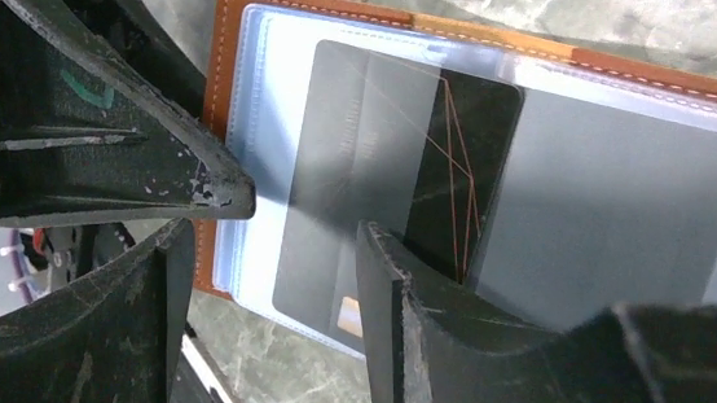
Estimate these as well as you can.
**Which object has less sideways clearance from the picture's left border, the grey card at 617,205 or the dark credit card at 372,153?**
the dark credit card

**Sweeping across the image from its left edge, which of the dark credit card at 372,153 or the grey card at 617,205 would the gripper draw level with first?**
the dark credit card

